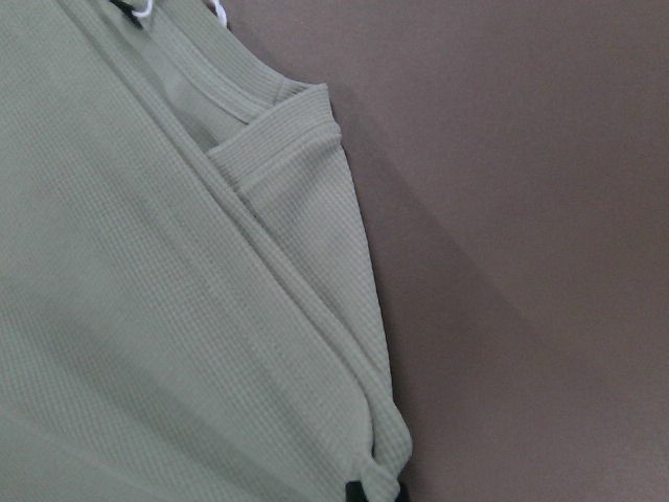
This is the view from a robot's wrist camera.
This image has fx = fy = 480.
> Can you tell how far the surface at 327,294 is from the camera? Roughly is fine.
About 19 cm.
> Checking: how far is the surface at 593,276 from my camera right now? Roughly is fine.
About 20 cm.
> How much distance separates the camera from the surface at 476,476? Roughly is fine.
About 19 cm.
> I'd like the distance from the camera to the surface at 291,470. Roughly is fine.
About 17 cm.
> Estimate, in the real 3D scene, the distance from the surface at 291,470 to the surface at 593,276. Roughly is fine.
About 14 cm.
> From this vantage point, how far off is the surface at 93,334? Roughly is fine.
About 20 cm.
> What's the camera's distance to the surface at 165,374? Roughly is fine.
About 19 cm.
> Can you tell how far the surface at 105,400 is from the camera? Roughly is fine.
About 19 cm.
